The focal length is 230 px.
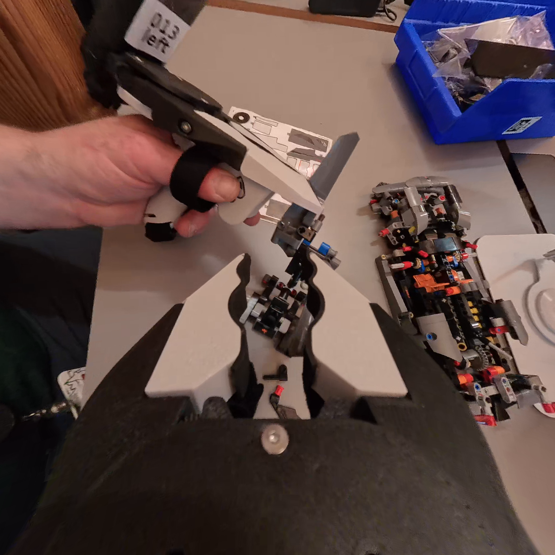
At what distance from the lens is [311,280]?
0.11m

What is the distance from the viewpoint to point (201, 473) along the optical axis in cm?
4.4

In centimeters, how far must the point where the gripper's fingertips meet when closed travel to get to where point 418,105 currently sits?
41.8

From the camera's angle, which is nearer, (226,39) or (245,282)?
(245,282)

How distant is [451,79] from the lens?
1.181 ft

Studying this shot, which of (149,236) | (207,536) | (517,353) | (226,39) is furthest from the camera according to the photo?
(226,39)

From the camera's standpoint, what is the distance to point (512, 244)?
32.6cm

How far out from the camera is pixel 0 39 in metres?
0.33

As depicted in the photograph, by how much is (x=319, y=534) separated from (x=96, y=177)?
199mm

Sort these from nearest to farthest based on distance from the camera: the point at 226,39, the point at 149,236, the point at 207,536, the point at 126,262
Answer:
the point at 207,536 < the point at 149,236 < the point at 126,262 < the point at 226,39

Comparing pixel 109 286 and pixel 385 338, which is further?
pixel 109 286

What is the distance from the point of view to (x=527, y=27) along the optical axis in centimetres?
36.6

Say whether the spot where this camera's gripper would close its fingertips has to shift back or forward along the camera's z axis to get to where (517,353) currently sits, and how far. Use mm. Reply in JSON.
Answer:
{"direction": "forward", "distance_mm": 126}

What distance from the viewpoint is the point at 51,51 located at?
0.36 metres

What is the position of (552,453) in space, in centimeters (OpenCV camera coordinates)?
(29.9, 19.1, 25.3)

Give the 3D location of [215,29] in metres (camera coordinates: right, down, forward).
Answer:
(-0.097, -0.390, 0.366)

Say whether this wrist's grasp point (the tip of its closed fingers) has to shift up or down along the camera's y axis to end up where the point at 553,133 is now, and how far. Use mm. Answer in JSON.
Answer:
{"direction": "up", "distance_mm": 237}

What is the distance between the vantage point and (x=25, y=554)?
38 mm

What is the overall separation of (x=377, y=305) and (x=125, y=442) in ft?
0.29

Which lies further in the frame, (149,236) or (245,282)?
(149,236)

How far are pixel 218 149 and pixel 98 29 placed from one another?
102 mm

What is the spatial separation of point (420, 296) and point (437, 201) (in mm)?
118

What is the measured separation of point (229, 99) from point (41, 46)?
302 millimetres

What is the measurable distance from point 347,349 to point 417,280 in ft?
0.79

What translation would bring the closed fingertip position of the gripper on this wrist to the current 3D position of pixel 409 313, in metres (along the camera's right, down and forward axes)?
(0.145, 0.055, 0.105)

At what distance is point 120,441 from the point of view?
52 millimetres

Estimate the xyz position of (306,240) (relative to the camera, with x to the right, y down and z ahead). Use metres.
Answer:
(0.023, -0.030, 0.185)
